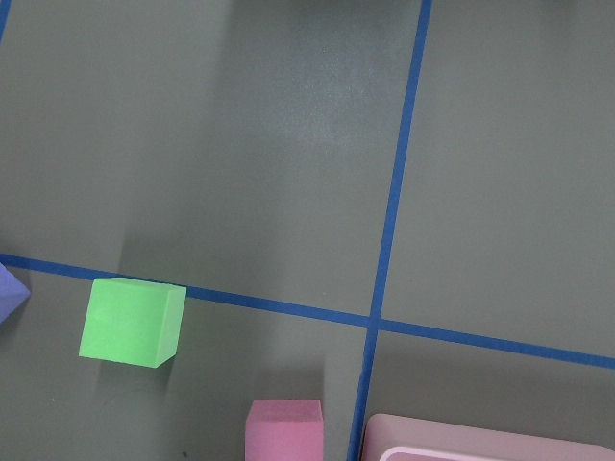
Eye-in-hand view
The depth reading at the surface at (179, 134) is 41.9cm.
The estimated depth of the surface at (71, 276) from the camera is 40.5cm.
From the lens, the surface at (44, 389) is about 39.6cm away.
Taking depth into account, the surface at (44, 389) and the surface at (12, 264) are 11.7cm apart.
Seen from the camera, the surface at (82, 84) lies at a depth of 42.0cm.
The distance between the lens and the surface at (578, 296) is 41.8cm.
